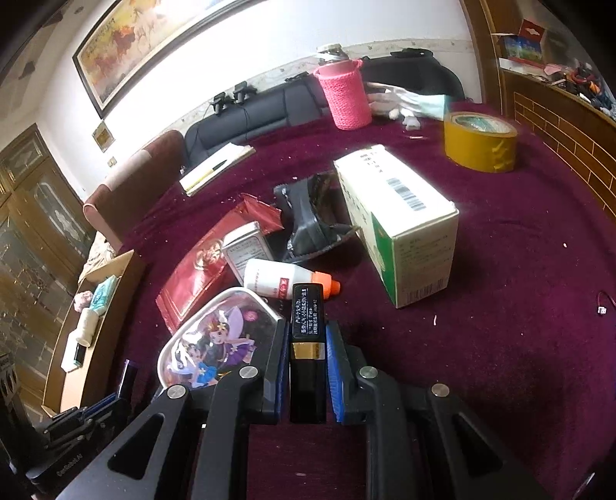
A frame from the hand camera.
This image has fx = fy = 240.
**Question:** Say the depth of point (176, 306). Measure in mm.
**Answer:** roughly 210mm

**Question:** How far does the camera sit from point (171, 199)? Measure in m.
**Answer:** roughly 0.518m

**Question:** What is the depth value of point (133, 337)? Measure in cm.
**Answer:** roughly 23.3cm

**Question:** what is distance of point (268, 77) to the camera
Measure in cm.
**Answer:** roughly 119.6cm

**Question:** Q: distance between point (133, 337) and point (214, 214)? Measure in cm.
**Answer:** roughly 22.6cm

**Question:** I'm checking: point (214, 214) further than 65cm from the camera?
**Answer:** nope

